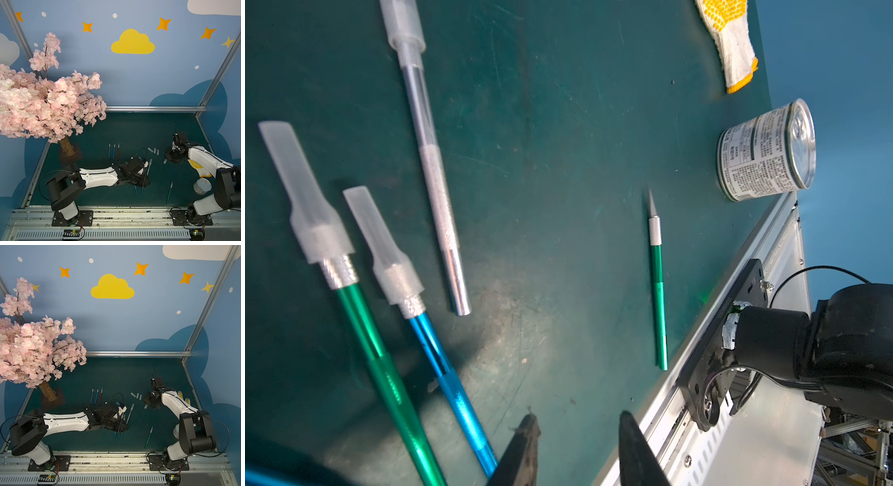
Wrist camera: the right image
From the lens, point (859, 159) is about 14.1 in away.
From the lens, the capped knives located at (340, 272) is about 3.8 in away.
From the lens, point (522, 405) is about 5.6 in away.
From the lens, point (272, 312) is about 3.5 in away.
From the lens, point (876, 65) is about 12.2 in away.
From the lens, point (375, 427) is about 4.1 in away.
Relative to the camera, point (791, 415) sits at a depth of 17.0 in.
